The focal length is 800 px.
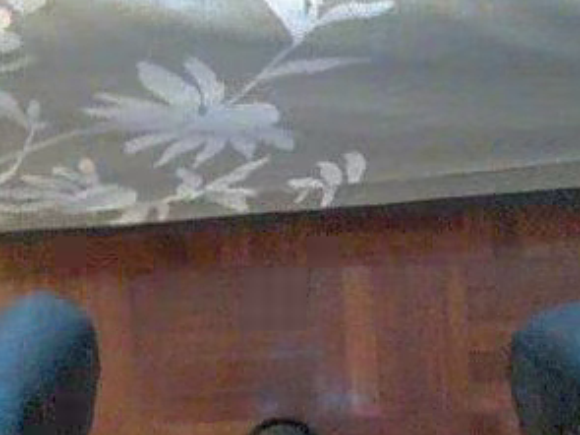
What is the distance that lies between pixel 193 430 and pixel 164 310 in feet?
0.331

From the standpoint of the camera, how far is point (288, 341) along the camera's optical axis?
2.136 ft

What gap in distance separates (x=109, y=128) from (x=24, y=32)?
89 mm

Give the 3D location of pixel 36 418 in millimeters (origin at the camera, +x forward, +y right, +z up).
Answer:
(72, -24, -19)

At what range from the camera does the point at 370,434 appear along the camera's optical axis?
2.126 ft

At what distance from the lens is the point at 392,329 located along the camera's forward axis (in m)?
0.658

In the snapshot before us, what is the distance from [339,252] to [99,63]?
379 millimetres

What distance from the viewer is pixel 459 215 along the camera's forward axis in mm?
670

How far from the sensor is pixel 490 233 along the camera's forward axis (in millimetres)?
673

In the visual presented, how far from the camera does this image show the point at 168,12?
284mm

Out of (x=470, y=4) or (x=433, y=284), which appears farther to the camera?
(x=433, y=284)

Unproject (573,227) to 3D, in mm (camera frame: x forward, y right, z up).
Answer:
(680, 234, -10)

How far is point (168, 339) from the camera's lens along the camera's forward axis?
2.122 feet

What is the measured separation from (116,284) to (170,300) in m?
0.045

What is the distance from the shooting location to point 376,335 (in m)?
0.657

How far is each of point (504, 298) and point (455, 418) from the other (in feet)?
0.351

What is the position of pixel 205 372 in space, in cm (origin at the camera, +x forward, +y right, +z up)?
(64.4, -6.9, -12.7)

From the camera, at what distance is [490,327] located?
2.184ft

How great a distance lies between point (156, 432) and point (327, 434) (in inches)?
5.50
